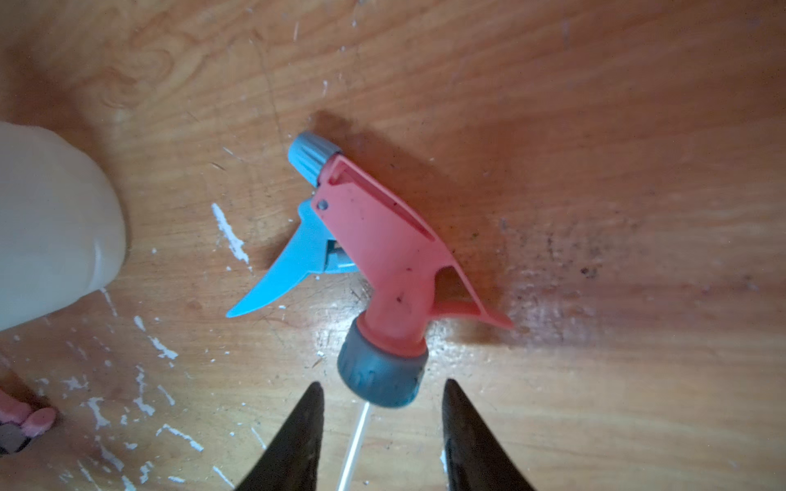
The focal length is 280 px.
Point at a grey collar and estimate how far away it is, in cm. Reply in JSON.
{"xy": [381, 370], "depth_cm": 8.4}
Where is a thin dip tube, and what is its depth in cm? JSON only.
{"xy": [355, 438], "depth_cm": 14.0}
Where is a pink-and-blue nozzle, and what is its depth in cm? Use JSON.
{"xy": [382, 247], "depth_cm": 8.8}
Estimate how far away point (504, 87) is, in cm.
8.6
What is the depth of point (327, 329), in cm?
12.7
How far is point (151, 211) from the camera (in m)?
0.135
